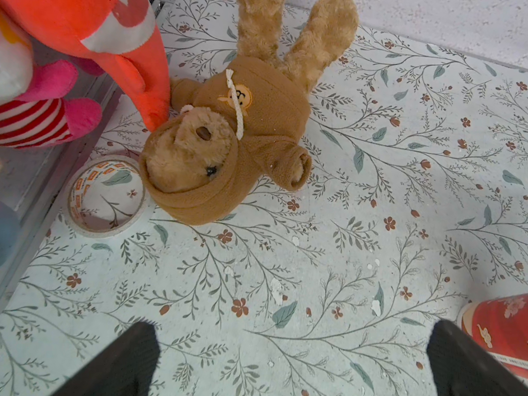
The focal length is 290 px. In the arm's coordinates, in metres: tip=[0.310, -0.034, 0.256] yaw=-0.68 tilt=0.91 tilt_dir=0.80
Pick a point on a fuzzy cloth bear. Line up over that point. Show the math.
Fuzzy cloth bear: at (227, 122)
Spot straight below the gripper: (275, 321)
Offset right in the picture ≈ -0.056 m
Offset up in the picture ≈ 0.169 m
Picture right, in the arm's axes = (cos(yaw), sin(yaw)) = (cos(-0.68), sin(-0.68)) = (0.778, -0.629)
Picture up, in the arm's axes = (-sin(yaw), cos(yaw)) = (0.629, 0.778)
Move = offset right × picture right + offset up × picture up = -0.056 × (0.778, -0.629) + 0.169 × (0.629, 0.778) = (0.063, 0.167) m
Goal = tip + move = (0.310, -0.034) + (0.063, 0.167) = (0.373, 0.133) m
Distance to move = √(0.063² + 0.167²) = 0.178 m
Lined up before the move (within 0.02 m)? 0.178 ≥ 0.02, so no
